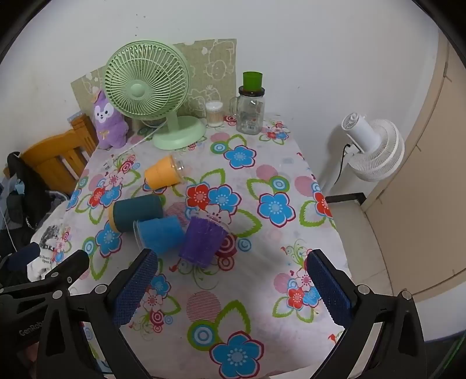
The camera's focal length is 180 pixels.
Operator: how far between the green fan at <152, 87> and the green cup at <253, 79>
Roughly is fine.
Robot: 252 millimeters
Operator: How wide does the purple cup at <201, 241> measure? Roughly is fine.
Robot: 60 millimeters
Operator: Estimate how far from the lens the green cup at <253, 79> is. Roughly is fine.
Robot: 388 millimeters
